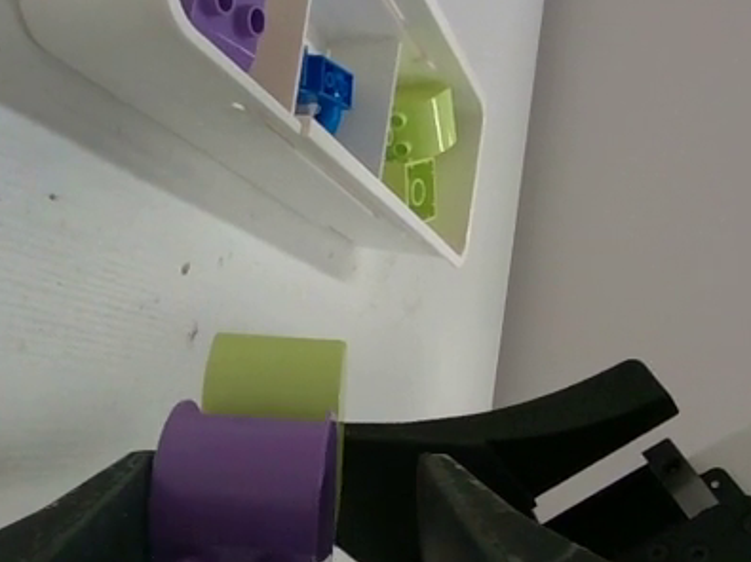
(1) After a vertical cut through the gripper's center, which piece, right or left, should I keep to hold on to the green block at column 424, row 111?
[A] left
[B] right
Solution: B
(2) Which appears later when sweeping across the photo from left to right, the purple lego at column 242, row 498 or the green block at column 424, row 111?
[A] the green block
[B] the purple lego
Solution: A
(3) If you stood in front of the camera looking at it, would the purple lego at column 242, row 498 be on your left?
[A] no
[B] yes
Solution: A
